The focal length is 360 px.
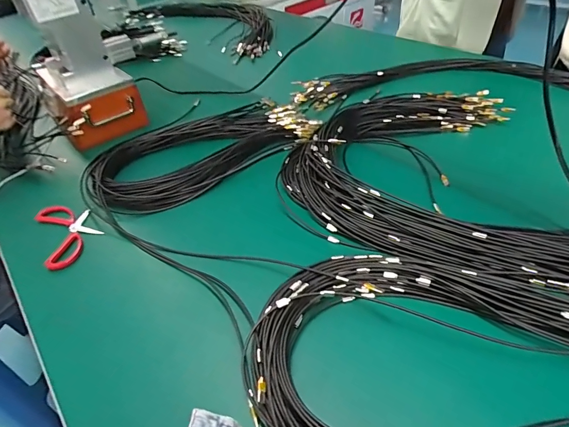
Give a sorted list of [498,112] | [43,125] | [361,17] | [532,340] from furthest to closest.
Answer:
[361,17]
[43,125]
[498,112]
[532,340]

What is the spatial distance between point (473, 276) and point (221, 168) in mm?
468

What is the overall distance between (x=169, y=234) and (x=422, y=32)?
1.072m

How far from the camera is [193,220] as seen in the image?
2.151 feet

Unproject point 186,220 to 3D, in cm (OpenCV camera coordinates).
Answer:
(-17.5, 1.2, 65.1)

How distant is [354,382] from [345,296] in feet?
0.331

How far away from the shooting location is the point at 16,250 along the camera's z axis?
0.694 meters

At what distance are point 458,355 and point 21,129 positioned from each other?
102.3cm

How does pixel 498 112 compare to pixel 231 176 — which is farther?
pixel 498 112

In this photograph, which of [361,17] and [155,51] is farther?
[361,17]

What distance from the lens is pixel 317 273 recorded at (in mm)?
472

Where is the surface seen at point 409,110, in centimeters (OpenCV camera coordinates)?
(27.2, -22.4, 79.1)

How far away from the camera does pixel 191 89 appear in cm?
110.8

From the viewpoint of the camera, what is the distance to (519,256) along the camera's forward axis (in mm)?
479

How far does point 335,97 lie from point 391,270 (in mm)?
588

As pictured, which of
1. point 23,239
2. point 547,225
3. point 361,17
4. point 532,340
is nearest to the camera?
point 532,340

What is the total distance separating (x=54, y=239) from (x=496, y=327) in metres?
0.764

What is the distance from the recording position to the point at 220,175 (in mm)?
700

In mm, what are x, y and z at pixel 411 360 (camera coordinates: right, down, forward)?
(151, 175, 432)

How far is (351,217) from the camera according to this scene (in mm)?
553

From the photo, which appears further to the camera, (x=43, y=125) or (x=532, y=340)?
(x=43, y=125)

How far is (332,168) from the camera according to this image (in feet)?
2.081

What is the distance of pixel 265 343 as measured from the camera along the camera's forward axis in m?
0.411
